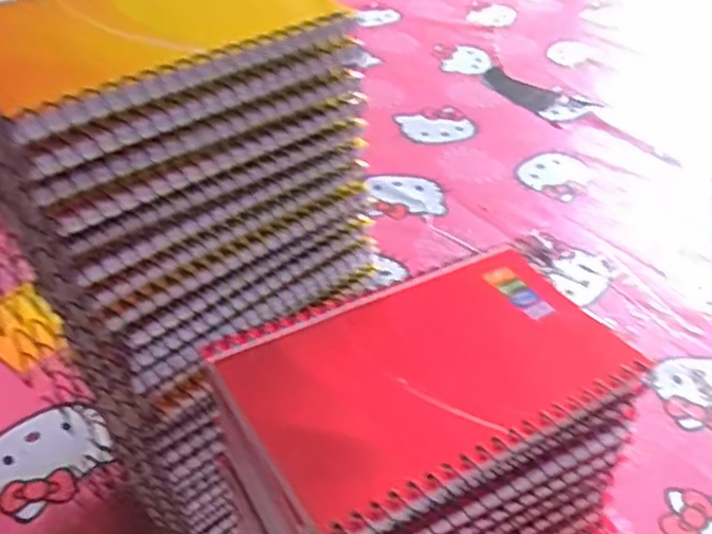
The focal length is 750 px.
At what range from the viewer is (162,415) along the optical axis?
32.0cm

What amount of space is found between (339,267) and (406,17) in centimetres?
75.1

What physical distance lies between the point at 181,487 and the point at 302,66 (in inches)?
7.97

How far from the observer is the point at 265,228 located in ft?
1.015

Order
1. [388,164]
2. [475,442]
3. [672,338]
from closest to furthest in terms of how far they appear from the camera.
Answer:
[475,442] < [672,338] < [388,164]

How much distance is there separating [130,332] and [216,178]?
0.066m

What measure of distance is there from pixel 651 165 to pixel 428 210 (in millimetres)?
246

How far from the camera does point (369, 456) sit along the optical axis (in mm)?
222

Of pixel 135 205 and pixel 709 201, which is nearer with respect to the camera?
pixel 135 205

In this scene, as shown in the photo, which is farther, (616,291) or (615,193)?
(615,193)

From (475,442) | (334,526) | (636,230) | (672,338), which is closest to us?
(334,526)

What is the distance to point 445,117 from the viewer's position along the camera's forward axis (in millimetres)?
818

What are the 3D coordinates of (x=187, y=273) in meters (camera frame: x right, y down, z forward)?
(-0.064, 0.003, 0.288)

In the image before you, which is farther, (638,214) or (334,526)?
(638,214)

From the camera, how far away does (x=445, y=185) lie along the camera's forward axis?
27.95 inches

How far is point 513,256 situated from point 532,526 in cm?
10.4

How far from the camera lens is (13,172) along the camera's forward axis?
23.4 cm

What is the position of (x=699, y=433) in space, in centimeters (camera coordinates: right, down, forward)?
(23.3, 11.3, 48.5)

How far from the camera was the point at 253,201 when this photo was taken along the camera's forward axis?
295mm

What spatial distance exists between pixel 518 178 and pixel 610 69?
29.1 cm

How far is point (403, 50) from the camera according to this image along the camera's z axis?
36.97 inches

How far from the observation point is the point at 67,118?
0.230m

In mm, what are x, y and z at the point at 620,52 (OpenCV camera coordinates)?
(338, -273, 951)
